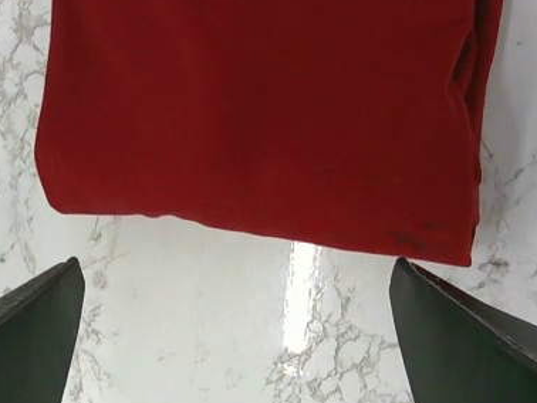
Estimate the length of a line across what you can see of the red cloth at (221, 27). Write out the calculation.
Actual size ≈ 23.0 cm
Opposite edges: (53, 7), (490, 60)
Apparent size = √((490 - 53)² + (60 - 7)²) = 440 px
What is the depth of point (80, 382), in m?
0.400
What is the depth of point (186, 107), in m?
0.267
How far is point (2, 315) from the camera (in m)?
0.104
